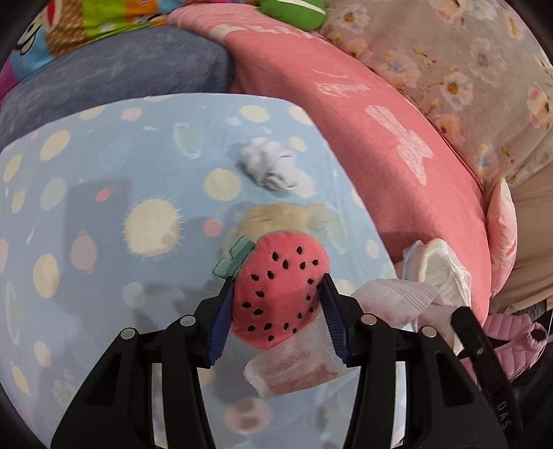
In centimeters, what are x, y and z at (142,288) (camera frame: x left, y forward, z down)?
(12.2, 15.9, 5.8)

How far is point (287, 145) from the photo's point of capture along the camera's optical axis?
1.014 ft

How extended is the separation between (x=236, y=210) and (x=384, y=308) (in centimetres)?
17.7

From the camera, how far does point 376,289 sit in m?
0.108

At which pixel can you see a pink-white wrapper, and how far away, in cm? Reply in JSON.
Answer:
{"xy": [297, 363], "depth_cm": 9.5}

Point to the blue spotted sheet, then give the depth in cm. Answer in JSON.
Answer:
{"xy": [104, 242], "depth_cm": 15.8}

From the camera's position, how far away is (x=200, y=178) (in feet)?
0.748

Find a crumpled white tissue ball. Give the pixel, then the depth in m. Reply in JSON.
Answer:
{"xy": [273, 168], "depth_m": 0.230}

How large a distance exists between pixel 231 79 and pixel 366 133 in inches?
17.36

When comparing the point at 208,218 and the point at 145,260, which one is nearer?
the point at 145,260

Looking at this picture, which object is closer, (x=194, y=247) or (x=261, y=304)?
(x=261, y=304)

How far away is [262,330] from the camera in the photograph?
0.102 metres

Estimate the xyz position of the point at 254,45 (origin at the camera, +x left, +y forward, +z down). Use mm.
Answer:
(59, 402, -462)

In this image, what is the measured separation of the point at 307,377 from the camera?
9.3 centimetres

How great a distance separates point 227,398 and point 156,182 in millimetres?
234

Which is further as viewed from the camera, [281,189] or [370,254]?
[370,254]

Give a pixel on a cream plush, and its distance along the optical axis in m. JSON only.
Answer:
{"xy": [287, 216], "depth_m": 0.191}

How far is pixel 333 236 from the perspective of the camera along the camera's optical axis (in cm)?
26.7

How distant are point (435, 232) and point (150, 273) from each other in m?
0.490

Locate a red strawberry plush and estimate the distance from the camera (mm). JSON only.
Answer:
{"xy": [280, 290], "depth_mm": 104}

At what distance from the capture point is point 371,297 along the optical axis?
106 millimetres

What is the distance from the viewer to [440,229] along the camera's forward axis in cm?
35.2
